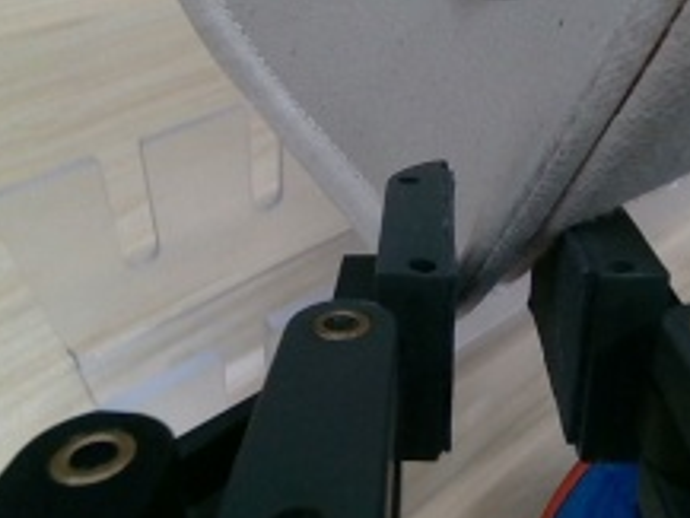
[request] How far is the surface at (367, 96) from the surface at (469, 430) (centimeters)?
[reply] 9.7 centimeters
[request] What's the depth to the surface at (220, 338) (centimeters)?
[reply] 21.7 centimeters
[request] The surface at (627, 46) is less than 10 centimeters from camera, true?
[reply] yep
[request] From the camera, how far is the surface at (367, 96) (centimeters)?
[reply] 17.0 centimeters
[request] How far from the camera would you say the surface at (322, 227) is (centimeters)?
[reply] 23.9 centimeters
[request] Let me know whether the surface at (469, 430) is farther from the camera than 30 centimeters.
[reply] nope
